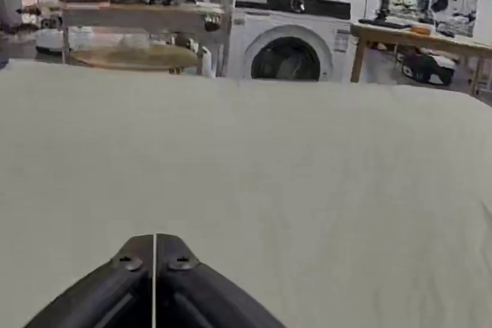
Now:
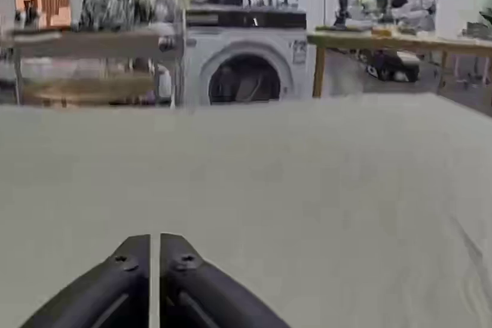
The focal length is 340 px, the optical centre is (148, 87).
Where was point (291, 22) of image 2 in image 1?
[336, 11]
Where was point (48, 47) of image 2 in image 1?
[95, 17]
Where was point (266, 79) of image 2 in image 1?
[307, 62]
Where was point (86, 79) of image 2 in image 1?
[131, 49]
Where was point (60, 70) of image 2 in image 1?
[105, 40]
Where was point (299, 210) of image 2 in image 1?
[340, 170]
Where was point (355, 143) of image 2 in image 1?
[390, 124]
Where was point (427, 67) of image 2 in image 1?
[462, 72]
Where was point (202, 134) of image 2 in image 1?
[250, 102]
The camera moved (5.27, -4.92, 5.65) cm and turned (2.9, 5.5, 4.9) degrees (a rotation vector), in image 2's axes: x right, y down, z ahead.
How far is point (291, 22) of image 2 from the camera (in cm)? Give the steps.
Same point in image 1: (336, 11)
Lens distortion: too large to triangulate
Depth ≈ 145.3 cm
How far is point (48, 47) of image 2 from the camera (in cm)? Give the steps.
Same point in image 1: (95, 17)
Lens distortion: small
Corrected for the turn = (95, 17) rotated by (-2.9, -5.5, -4.9) degrees = (56, 40)
Disparity in x = 56 - 48 = 8 px, too small to triangulate
Depth ≈ 158.4 cm
